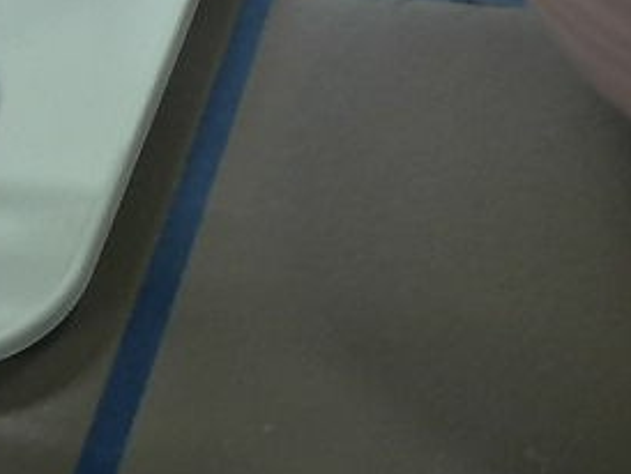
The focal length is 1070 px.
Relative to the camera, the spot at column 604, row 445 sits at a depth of 23.6 centimetres.
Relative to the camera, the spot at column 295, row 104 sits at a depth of 30.0 centimetres.
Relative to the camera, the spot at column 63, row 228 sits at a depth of 28.2 centimetres.
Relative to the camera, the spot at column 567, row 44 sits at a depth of 23.4 centimetres.
